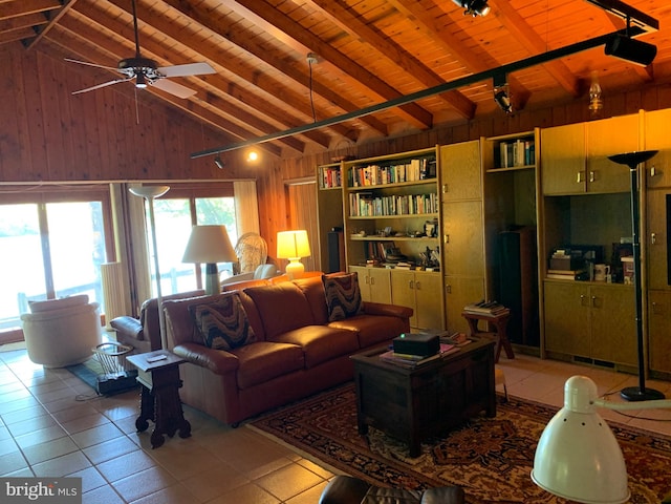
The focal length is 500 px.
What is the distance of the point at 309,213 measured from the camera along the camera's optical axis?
8.14 meters

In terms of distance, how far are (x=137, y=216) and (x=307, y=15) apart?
14.8 ft

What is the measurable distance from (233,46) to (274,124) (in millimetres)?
1867

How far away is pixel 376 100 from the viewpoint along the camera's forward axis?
575cm

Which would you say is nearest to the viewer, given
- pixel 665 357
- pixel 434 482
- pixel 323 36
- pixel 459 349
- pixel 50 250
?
pixel 434 482

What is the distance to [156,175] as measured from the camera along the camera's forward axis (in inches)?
308

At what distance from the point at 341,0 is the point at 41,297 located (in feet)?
19.3

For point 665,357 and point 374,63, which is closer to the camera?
point 665,357

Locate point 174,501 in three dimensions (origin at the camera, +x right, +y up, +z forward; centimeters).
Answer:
(-91, -140, 281)

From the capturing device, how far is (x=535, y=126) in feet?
16.9

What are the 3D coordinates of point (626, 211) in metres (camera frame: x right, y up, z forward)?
(2.63, 0.37, 4.52)

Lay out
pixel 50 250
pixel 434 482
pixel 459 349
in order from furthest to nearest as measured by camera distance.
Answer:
pixel 50 250, pixel 459 349, pixel 434 482

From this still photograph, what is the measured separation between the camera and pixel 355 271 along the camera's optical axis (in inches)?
266

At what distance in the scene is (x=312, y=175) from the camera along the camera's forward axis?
7.89 metres

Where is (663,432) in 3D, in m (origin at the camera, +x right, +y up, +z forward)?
(2.12, -1.17, 3.24)

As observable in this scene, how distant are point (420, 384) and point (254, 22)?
136 inches

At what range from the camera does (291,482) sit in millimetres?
2953

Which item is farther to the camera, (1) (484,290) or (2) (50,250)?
(2) (50,250)

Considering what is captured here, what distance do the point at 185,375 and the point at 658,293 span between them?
395cm

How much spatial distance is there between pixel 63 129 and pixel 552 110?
20.7 feet

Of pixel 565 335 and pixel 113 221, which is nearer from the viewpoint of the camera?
pixel 565 335

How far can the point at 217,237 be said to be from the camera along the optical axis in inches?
169

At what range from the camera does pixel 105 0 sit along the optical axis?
5.11 meters
